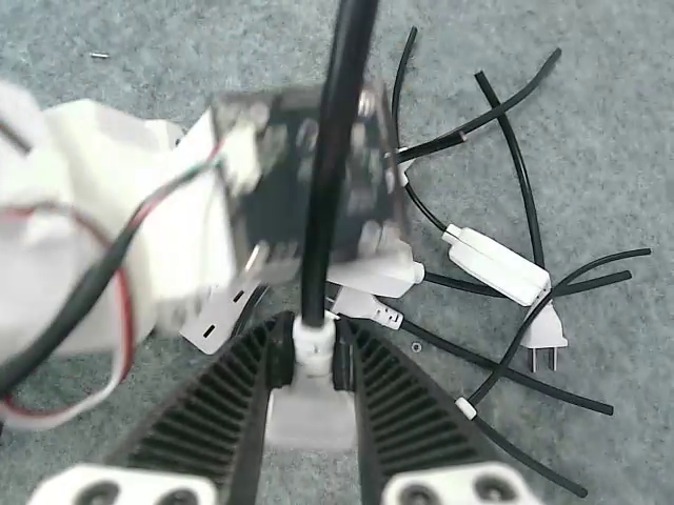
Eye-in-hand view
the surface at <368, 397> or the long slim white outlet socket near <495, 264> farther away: the long slim white outlet socket near <495, 264>
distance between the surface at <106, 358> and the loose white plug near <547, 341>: 0.238 m
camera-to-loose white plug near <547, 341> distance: 0.274 m
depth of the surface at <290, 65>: 0.288 m
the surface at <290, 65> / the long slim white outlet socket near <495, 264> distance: 0.167 m
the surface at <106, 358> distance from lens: 0.243 m
